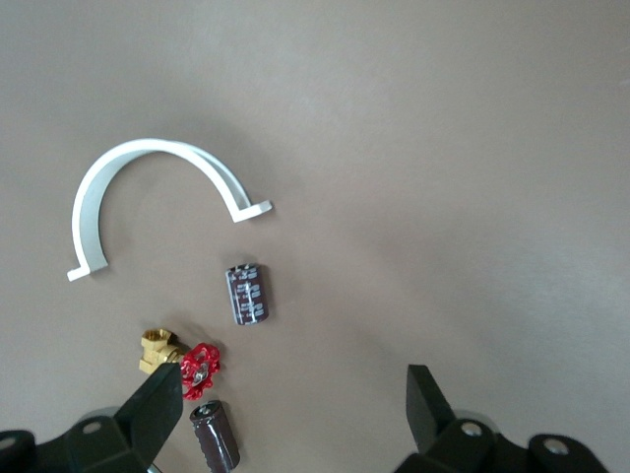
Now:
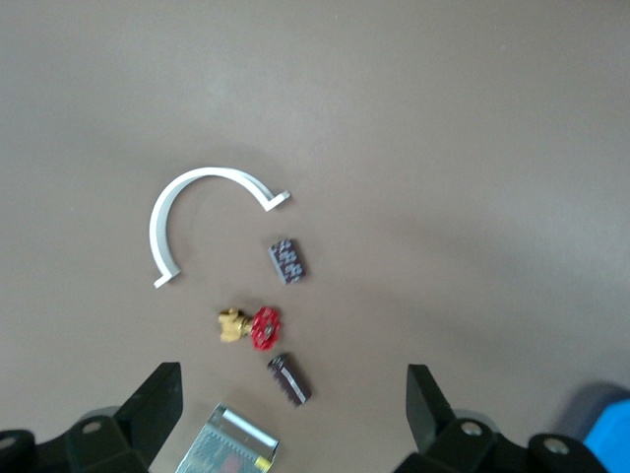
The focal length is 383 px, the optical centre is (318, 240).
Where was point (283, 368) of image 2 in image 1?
[211, 423]
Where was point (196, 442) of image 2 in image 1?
out of view
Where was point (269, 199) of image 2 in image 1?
[241, 207]
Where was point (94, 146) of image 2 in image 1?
[21, 68]
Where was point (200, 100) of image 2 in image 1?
[180, 43]
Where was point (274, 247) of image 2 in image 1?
[233, 273]
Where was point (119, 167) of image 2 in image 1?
[52, 107]
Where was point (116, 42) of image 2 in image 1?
out of view
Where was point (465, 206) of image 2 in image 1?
[501, 283]
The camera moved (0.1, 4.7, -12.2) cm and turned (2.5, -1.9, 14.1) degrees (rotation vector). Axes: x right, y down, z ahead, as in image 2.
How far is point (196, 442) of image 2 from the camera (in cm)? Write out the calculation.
Match in image 1: out of view, so can't triangulate
Depth ~ 48.8 cm
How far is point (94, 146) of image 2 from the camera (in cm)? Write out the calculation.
Match in image 1: (21, 68)
Lens distortion: small
Without the rotation = (21, 68) rotated by (-2.5, 1.9, -14.1) degrees = (15, 164)
Disparity in x = 15 - 94 = -79 px
Pixels from centre = 15 - 318 = -303 px
Depth = (focal length * move right - pixels from centre * move ahead) / disparity = (383 * 0.1 - (-303) * (-12.2)) / (-79) = (38.3 - 3696.6) / (-79) = -3658.3 / (-79) = 46.3 cm
